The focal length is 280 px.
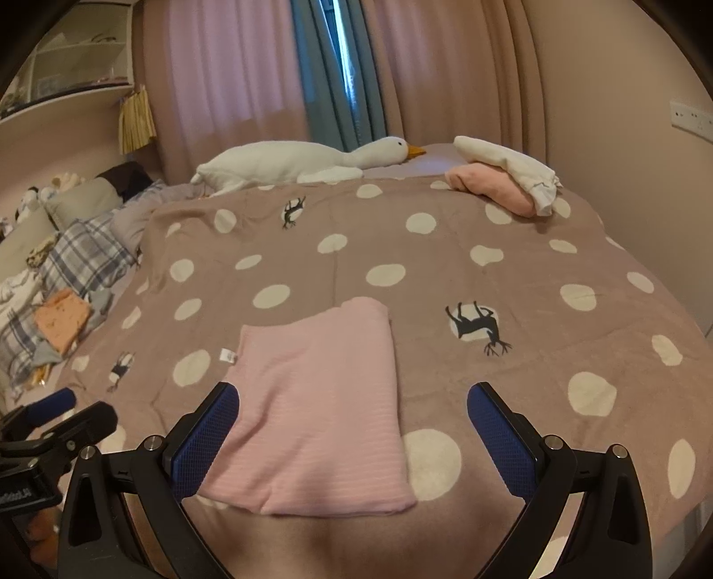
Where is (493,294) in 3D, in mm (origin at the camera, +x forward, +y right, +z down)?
(370, 201, -18)

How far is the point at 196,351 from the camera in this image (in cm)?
37.1

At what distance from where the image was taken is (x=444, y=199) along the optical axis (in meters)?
0.60

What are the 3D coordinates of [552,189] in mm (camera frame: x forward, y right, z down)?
(460, 440, -261)

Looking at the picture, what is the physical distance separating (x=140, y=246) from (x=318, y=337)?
78.1 centimetres

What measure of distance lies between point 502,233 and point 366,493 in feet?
1.76

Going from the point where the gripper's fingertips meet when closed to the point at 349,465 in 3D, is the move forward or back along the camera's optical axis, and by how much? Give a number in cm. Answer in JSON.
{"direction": "forward", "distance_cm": 8.2}

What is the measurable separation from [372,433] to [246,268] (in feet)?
1.55

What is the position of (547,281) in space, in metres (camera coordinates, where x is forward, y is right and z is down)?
(0.369, 0.310, -0.040)

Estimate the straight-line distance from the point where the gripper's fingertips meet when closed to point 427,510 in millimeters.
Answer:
140

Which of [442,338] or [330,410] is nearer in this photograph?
[330,410]

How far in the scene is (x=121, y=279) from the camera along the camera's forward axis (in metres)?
0.74

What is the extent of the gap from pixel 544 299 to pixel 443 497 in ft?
1.03

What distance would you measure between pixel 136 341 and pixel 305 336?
0.38 meters

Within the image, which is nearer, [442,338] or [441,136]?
[442,338]

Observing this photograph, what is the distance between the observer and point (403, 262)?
0.48 meters

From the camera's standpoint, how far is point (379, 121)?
1.13m

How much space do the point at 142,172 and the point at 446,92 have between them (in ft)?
5.72

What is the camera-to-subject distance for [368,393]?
0.874 feet

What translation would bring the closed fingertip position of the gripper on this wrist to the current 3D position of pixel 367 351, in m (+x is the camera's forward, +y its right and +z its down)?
(0.184, 0.012, 0.015)

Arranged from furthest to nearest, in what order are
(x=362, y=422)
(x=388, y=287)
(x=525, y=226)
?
(x=525, y=226) > (x=388, y=287) > (x=362, y=422)

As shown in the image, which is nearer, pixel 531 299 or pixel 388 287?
pixel 531 299

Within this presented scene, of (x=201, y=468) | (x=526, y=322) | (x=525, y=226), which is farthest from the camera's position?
(x=525, y=226)

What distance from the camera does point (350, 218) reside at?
2.024 ft

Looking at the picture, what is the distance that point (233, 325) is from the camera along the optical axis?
0.41 metres

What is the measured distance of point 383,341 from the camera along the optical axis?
319 mm

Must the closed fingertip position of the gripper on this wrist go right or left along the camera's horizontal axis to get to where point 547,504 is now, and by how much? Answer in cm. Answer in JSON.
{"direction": "right", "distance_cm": 4.3}
